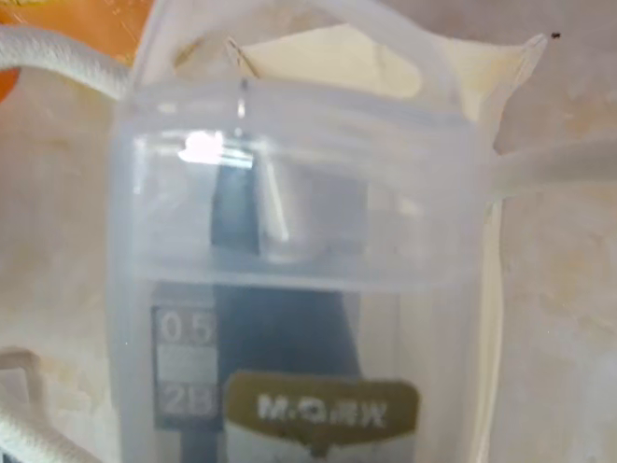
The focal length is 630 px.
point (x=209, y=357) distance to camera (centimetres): 7.2
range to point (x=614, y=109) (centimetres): 37.6
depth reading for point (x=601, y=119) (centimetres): 37.6
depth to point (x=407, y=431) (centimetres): 7.1
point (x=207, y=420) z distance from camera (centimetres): 7.3
